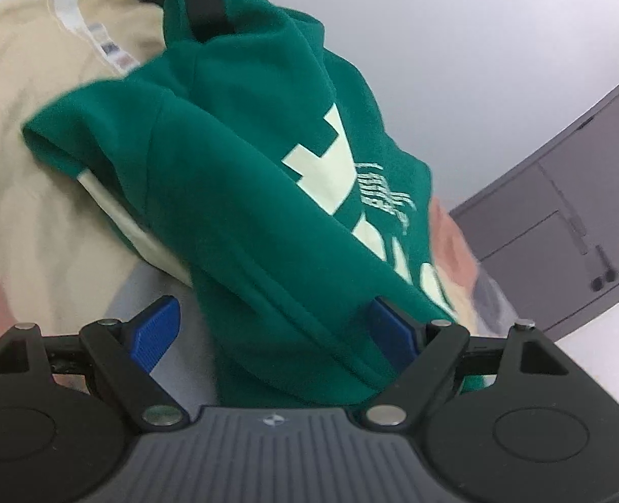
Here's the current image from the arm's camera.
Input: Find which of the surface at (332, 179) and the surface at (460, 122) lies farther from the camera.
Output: The surface at (460, 122).
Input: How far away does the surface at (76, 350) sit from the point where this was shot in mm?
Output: ~85 millimeters.
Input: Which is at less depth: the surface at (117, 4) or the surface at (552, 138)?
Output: The surface at (117, 4).
